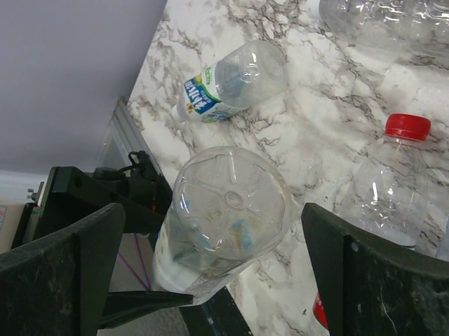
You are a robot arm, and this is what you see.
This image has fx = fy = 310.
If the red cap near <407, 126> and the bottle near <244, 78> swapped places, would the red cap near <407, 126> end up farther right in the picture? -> No.
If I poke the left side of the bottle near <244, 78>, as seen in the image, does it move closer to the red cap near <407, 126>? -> Yes.
